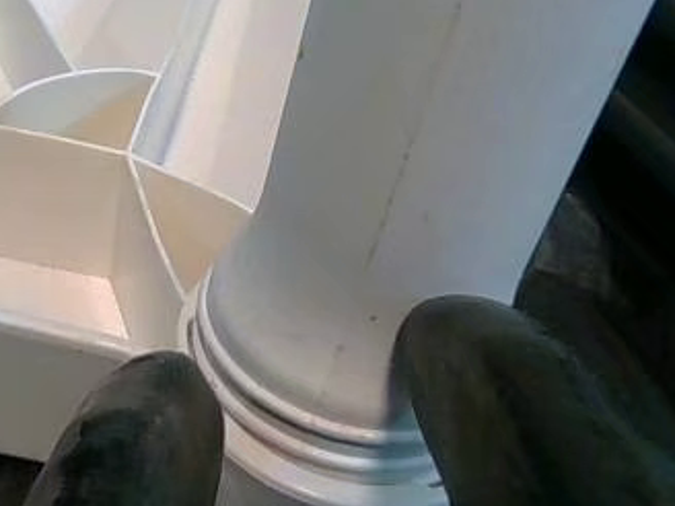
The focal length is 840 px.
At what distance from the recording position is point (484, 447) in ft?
0.252

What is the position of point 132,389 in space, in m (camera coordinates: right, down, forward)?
(-0.021, 0.014, 0.084)

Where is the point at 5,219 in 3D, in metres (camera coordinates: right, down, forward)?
(-0.060, -0.006, 0.145)

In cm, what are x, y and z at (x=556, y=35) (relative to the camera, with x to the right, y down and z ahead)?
(2.1, -2.2, 8.7)

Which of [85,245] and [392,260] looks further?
[85,245]

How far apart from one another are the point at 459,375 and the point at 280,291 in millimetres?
26

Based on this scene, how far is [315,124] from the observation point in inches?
3.67

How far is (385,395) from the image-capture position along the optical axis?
4.24 inches

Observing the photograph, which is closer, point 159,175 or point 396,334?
point 396,334

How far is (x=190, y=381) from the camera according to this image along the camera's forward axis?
90 mm

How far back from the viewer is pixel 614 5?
0.087 meters

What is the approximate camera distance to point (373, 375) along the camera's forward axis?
0.349ft

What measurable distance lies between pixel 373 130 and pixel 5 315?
0.061 meters

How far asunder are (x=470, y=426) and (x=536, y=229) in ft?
0.103

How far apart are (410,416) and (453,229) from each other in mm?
27

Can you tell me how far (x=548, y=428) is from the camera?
0.230 ft

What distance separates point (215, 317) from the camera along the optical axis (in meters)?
0.110

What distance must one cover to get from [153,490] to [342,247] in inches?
1.58

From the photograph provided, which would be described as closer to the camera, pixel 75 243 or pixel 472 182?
pixel 472 182

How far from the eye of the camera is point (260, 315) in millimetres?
105
